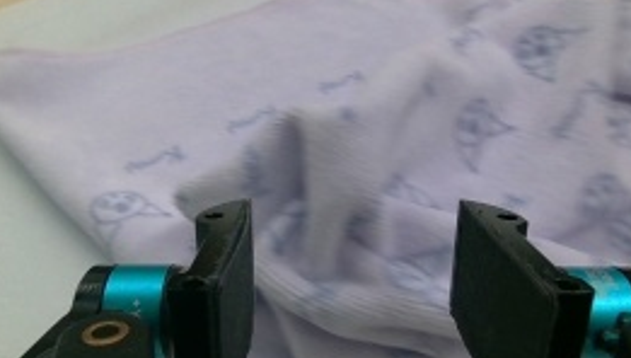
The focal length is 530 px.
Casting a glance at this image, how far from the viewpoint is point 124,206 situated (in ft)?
0.708

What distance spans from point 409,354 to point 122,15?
0.250 m

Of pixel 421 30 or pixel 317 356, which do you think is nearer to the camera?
pixel 317 356

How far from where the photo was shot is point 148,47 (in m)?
0.290

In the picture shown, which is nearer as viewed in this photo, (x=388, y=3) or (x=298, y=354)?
(x=298, y=354)

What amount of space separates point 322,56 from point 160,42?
0.294ft

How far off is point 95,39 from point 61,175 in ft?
0.329

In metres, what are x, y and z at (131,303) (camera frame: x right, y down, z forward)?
(-0.028, 0.019, 0.077)

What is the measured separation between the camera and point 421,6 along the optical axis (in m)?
0.336

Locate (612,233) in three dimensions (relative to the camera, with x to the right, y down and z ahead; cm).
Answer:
(12.0, 2.2, 21.3)

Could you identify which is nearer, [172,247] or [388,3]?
[172,247]

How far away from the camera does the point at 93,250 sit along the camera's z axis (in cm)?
20.6

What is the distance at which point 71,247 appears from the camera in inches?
8.08

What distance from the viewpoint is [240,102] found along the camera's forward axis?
10.47 inches

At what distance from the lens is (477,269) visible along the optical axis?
96 millimetres

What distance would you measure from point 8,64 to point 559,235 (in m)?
0.269

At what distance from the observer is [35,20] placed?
0.299 meters
